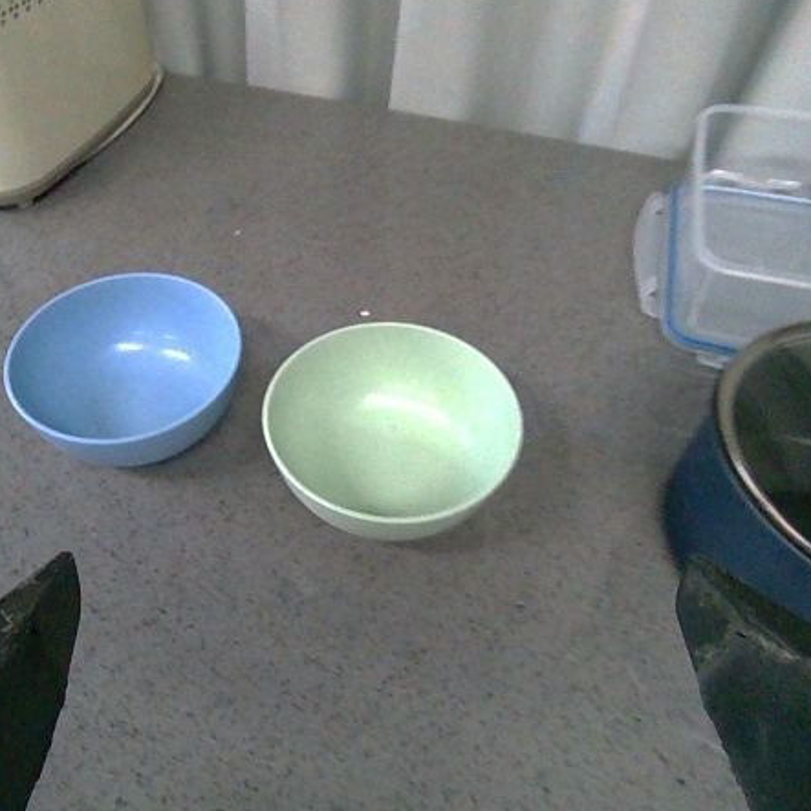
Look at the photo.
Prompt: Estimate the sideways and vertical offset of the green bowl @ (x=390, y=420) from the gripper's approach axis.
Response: Right 0.043 m, down 0.155 m

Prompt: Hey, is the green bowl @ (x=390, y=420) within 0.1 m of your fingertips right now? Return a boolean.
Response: False

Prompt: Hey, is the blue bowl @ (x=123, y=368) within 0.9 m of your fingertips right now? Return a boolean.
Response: True

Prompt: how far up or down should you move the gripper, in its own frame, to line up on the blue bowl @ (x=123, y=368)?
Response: Down 0.140 m

